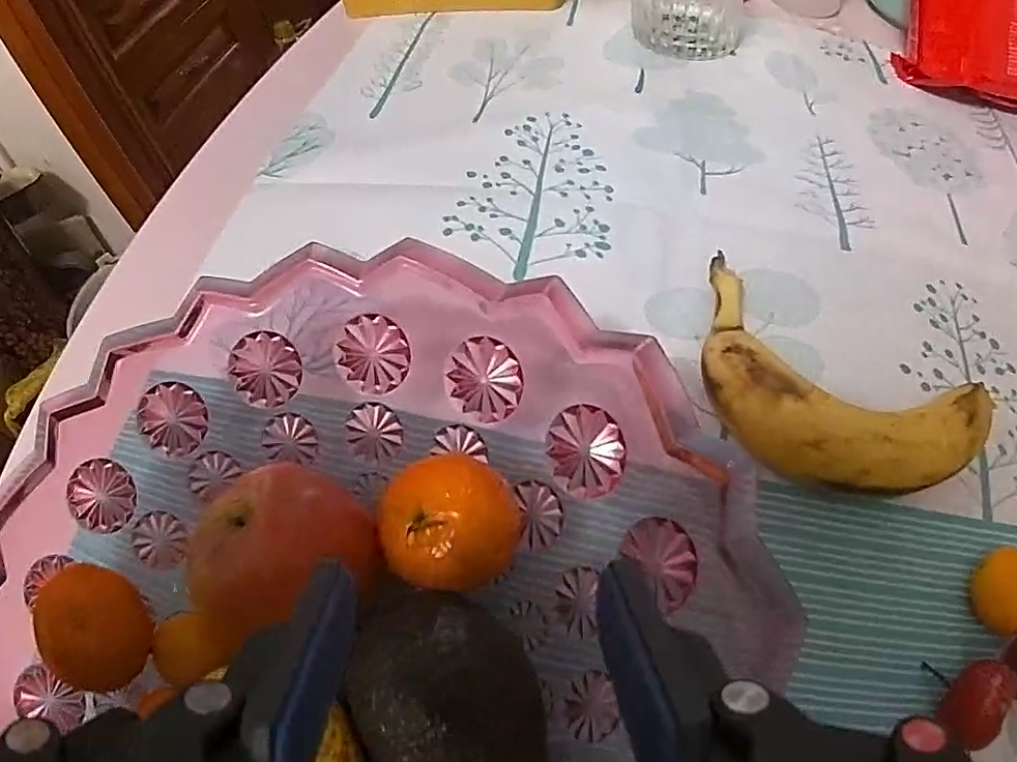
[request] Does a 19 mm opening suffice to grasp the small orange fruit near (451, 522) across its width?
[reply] No.
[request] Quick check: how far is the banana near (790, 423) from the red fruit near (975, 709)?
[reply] 128 mm.
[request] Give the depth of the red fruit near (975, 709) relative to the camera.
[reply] 147 mm.
